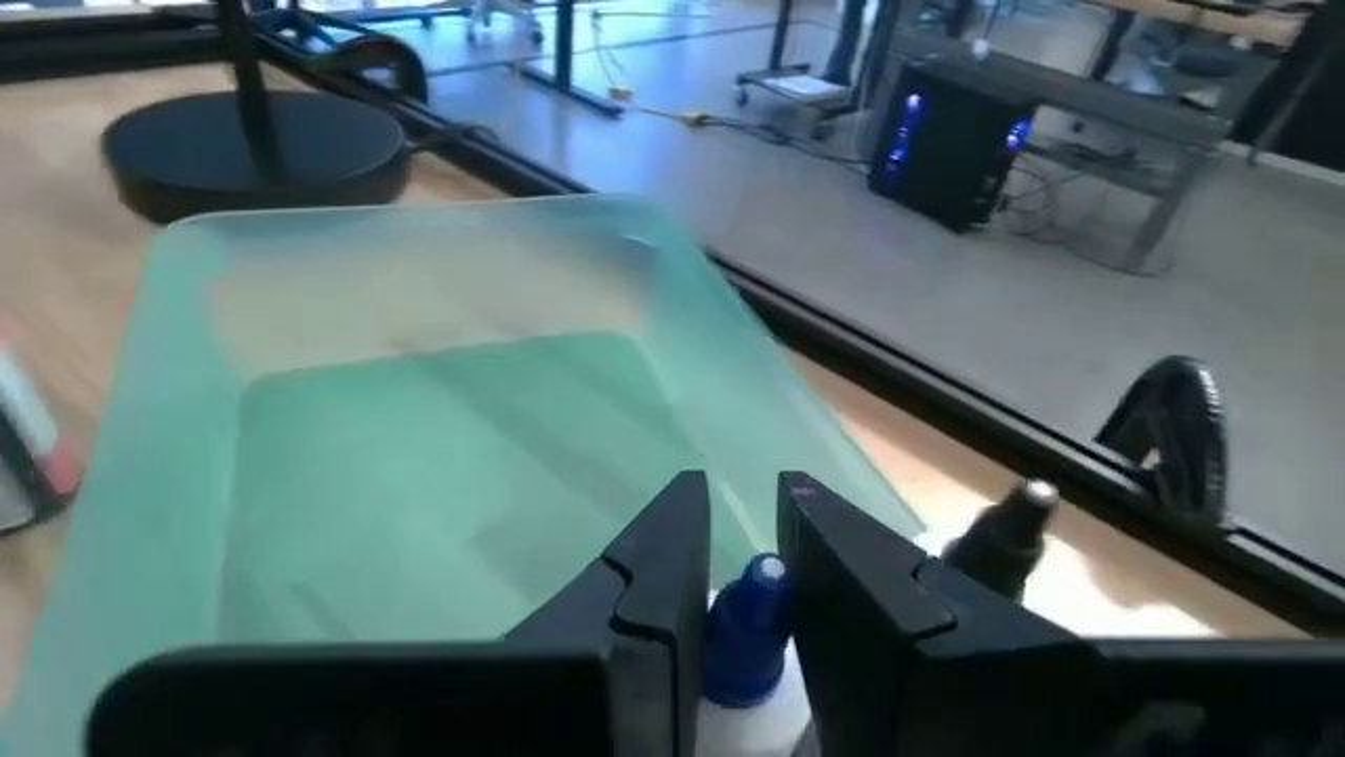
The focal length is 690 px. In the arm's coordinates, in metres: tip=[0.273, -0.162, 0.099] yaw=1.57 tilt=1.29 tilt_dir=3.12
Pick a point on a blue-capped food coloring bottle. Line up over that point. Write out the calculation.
Blue-capped food coloring bottle: at (740, 602)
Spot straight below the gripper: below the image
Error right in the image ≈ -0.002 m
Error up in the image ≈ -0.019 m (as if seen from straight overhead; perspective puts the point's pixel above the landing spot)
Image right, in the arm's axes = (cos(yaw), sin(yaw)) = (cos(1.57), sin(1.57)) = (0.001, 1.000)
Image up, in the arm's axes = (-sin(yaw), cos(yaw)) = (-1.000, 0.001)
Move = error right * image right + error up * image up = -0.002 * (0.001, 1.000) + (-0.019) * (-1.000, 0.001) = (0.019, -0.002) m
Target = tip + move = (0.273, -0.162) + (0.019, -0.002) = (0.292, -0.164) m
Distance to move = sqrt(0.019^2 + (-0.002)^2) = 0.019 m
Lined up before the move (within 0.02 m)? 0.019 < 0.02, so yes
